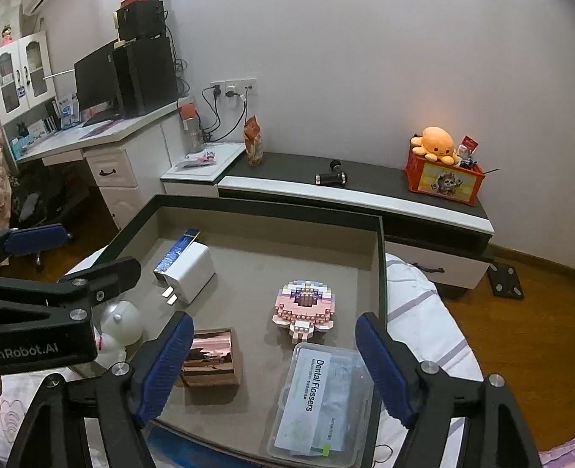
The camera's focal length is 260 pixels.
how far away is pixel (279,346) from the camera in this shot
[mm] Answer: Around 210 mm.
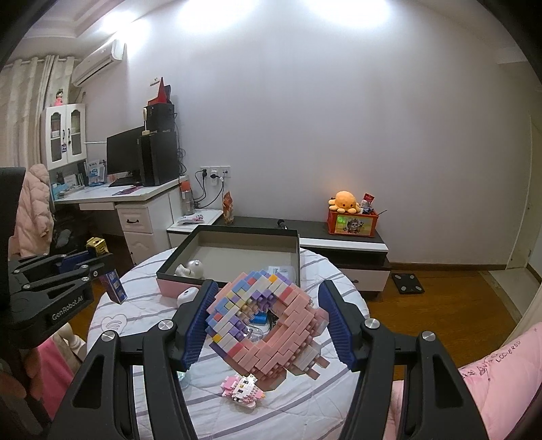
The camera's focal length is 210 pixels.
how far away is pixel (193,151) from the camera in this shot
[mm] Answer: Around 1458 mm.
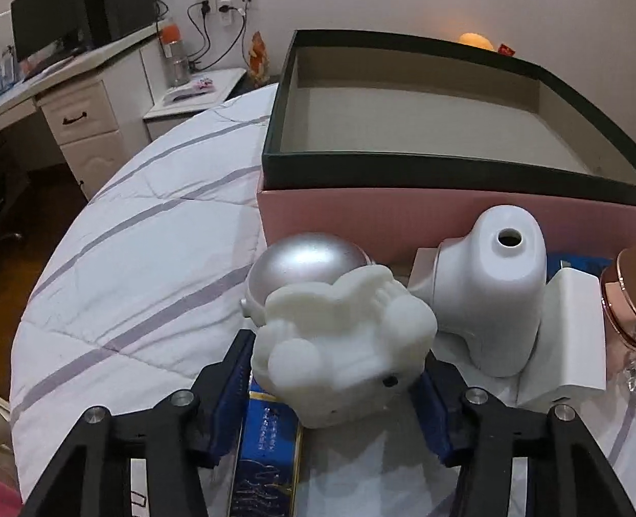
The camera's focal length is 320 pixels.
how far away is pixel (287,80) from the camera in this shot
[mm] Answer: Around 168 mm.
